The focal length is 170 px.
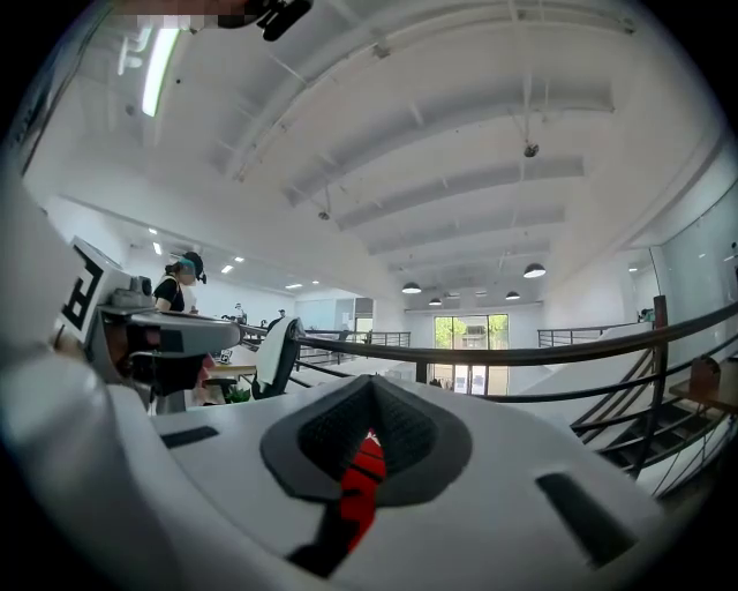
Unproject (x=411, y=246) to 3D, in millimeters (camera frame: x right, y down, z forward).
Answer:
(1123, -1251, 4827)

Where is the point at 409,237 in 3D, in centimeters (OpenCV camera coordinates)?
(109.5, -152.3, 481.9)

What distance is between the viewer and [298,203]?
319.1cm

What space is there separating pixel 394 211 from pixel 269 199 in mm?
2689

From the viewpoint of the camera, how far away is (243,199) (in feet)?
8.903

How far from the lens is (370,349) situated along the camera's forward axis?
3.488 feet

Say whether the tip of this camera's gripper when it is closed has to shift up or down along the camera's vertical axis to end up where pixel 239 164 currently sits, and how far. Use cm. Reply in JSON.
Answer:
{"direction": "up", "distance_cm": 204.3}

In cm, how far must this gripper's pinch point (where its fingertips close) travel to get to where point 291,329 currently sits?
116.2

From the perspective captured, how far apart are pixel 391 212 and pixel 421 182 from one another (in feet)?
3.049

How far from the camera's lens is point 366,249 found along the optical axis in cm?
551.3

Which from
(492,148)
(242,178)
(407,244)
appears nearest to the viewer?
(492,148)

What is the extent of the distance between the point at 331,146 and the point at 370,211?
6.003 feet

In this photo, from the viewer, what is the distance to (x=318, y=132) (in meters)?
1.902

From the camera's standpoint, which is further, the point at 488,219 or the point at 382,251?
the point at 382,251

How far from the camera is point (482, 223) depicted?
376.1 cm

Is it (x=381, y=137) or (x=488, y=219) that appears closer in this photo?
(x=381, y=137)

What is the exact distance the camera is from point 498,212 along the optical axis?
3.261 m

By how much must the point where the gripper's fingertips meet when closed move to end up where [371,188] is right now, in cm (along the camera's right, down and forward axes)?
(0.6, -205.3, 303.6)

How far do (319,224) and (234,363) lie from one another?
3.755 m

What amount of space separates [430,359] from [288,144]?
322.6cm

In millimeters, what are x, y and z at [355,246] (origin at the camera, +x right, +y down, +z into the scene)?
(-489, -1318, 5132)

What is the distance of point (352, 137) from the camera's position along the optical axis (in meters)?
2.042

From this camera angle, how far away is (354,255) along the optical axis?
514.5 cm

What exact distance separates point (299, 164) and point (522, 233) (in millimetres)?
5353

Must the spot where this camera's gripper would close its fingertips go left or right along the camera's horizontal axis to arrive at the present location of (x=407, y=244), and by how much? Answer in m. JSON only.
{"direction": "right", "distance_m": 1.039}

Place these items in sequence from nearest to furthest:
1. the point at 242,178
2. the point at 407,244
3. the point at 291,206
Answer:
the point at 242,178, the point at 291,206, the point at 407,244

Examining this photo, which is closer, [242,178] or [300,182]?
[242,178]
